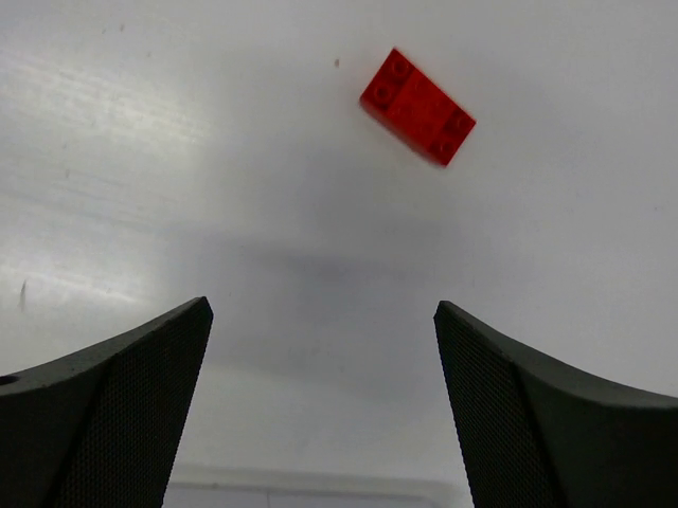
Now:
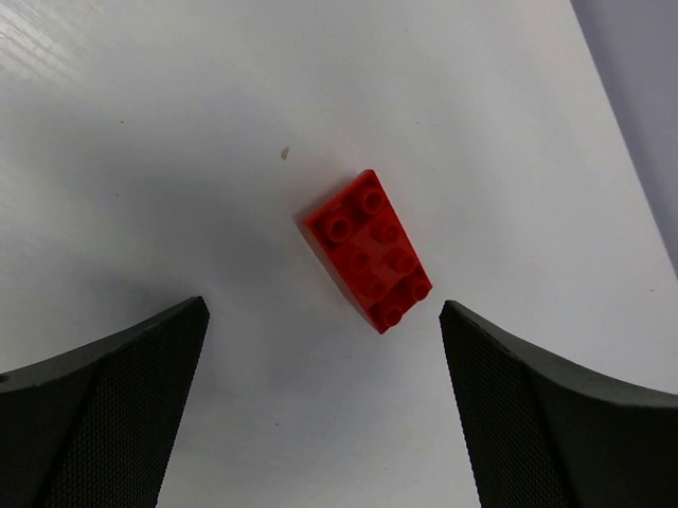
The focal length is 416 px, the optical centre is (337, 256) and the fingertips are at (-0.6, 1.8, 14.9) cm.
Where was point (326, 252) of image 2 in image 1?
[382, 114]
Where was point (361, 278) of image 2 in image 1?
[413, 126]
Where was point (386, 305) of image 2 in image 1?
[439, 140]
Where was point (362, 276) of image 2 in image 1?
[413, 124]
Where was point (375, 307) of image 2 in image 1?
[432, 145]
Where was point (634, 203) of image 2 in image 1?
out of view
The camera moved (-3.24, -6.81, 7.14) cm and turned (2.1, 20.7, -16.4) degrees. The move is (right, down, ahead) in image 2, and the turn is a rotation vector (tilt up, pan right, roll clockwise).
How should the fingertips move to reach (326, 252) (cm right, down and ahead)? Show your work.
Same point in image 1: (382, 114)
Lens distortion: small
Without the rotation = (382, 114) rotated by (-2.1, -20.7, 16.4) degrees = (269, 126)
Shift in y = 126 - 252 = -126 px
Pixels from centre = 126 - 256 = -130 px
Depth = (focal length * move down - pixels from centre * move ahead) / shift = (416 * (-6.81) - (-130) * 7.14) / (-126) = (-2832.96 - (-928.2)) / (-126) = -1904.76 / (-126) = 15.1 cm
Right of the camera = (x - centre x) * depth / focal length = (326 - 337) * 15.1 / 416 = -0.4 cm
Down from the camera = (y - centre y) * depth / focal length = (252 - 256) * 15.1 / 416 = -0.1 cm
Offset = (right, down, depth) - fingertips = (-0.4, -0.1, 15.1) - (-0.6, 1.8, 14.9) = (0.2, -1.9, 0.2) cm
Is that point where the fingertips would close? no
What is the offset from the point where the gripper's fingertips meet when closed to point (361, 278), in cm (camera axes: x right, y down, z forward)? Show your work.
Same point in image 1: (413, 126)
Lens distortion: small
Without the rotation = (413, 126) rotated by (-2.1, -20.7, 16.4) degrees = (294, 149)
Shift in y = 149 - 278 = -129 px
Pixels from centre = 149 - 256 = -107 px
Depth = (focal length * move down - pixels from centre * move ahead) / shift = (416 * (-6.81) - (-107) * 7.14) / (-129) = (-2832.96 - (-763.98)) / (-129) = -2068.98 / (-129) = 16.0 cm
Right of the camera = (x - centre x) * depth / focal length = (361 - 337) * 16.0 / 416 = 0.9 cm
Down from the camera = (y - centre y) * depth / focal length = (278 - 256) * 16.0 / 416 = 0.8 cm
Offset = (right, down, depth) - fingertips = (0.9, 0.8, 16.0) - (-0.6, 1.8, 14.9) = (1.5, -1.0, 1.1) cm
Is that point where the fingertips would close? maybe
